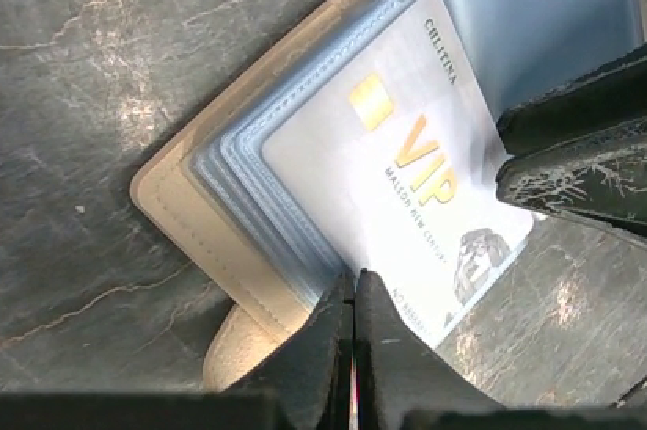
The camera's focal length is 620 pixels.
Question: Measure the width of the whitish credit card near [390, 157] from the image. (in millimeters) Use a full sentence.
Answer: The true width of the whitish credit card near [390, 157] is 53 millimeters.

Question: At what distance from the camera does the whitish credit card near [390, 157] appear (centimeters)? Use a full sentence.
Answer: The range from the camera to the whitish credit card near [390, 157] is 14.4 centimeters.

